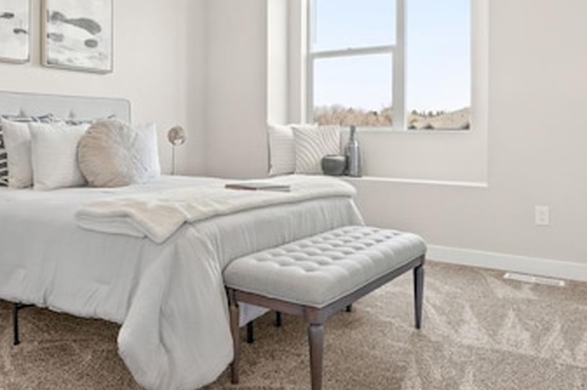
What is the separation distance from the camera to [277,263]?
6.94 ft

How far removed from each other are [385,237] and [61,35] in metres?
2.65

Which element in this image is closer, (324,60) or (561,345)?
(561,345)

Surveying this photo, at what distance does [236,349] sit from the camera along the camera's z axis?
212 cm

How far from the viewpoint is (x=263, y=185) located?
2983 millimetres

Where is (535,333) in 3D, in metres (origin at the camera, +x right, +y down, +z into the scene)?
(1.10, 0.62, 2.80)

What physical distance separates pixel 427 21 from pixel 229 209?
10.1ft

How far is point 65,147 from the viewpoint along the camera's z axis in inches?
118

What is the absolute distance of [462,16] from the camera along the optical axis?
445cm

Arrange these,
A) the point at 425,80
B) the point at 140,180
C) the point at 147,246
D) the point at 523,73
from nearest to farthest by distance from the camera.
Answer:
1. the point at 147,246
2. the point at 140,180
3. the point at 523,73
4. the point at 425,80

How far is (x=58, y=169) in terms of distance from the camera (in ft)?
9.68

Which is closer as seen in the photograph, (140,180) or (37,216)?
(37,216)

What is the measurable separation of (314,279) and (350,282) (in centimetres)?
20

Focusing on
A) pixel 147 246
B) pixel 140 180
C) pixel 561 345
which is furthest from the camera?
pixel 140 180

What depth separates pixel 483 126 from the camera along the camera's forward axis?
4.45 metres

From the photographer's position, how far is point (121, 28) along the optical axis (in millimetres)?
4205

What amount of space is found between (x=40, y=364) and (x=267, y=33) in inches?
137

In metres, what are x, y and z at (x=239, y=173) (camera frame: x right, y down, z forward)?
(-0.50, -0.21, 5.10)

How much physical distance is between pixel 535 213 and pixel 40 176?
310cm

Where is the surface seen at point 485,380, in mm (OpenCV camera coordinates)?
(698, 673, 2255)

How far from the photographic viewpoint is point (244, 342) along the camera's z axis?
2544mm

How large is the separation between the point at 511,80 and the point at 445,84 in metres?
0.75

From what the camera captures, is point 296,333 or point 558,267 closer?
point 296,333
